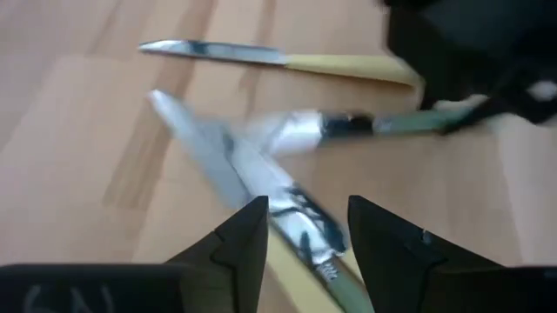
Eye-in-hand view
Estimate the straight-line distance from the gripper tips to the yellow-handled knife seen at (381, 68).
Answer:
About 0.160 meters from the yellow-handled knife seen at (381, 68).
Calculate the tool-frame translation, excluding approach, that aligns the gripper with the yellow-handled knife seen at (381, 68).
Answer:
The alignment correction needed for the yellow-handled knife seen at (381, 68) in gripper coordinates is 0.070 meters to the right and 0.044 meters up.
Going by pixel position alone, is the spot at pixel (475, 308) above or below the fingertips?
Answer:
In the photo, the spot at pixel (475, 308) is below the fingertips.
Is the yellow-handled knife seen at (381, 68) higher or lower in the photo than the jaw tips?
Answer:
The yellow-handled knife seen at (381, 68) is higher in the photo.
